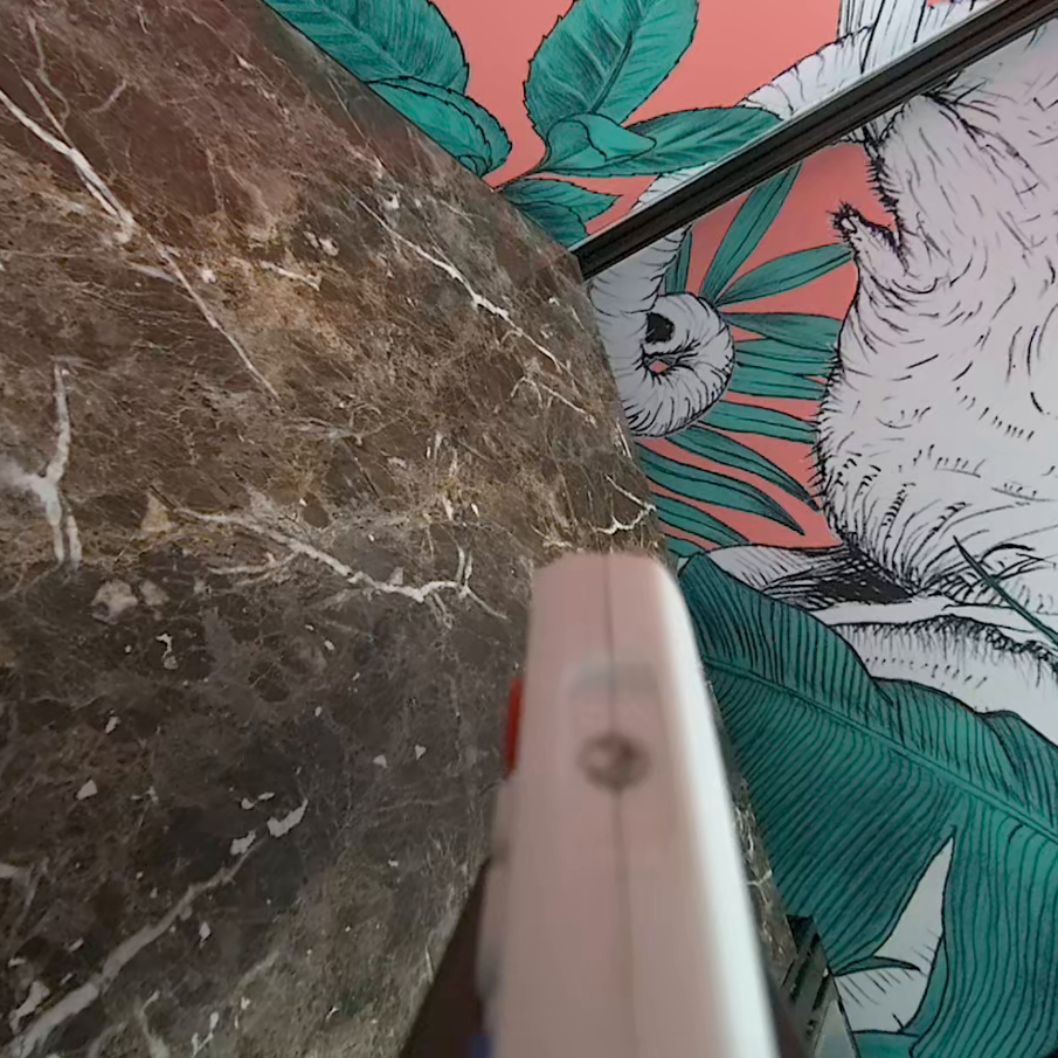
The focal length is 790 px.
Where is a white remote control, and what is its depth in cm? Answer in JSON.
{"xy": [623, 979], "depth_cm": 4.8}
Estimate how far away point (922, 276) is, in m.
0.84
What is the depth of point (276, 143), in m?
0.47
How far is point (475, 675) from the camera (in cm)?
44.7
